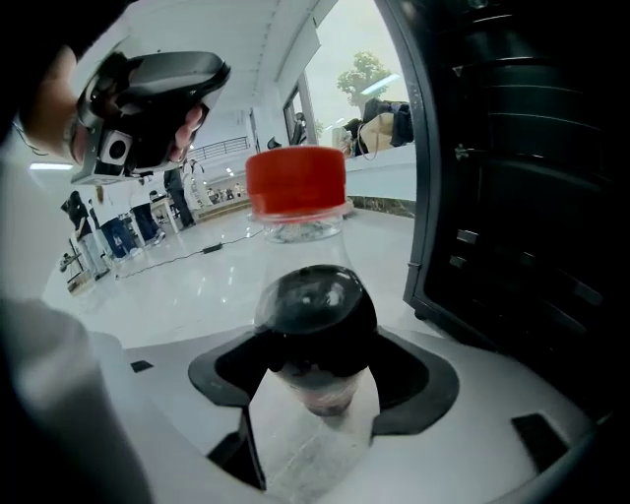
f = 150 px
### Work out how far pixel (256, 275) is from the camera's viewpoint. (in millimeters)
~470 mm

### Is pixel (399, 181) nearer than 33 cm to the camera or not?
no

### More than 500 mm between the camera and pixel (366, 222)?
yes

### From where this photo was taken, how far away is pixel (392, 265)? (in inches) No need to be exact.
~16 in

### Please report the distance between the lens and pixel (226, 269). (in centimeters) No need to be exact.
~54 cm

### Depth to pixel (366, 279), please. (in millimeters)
~370 mm

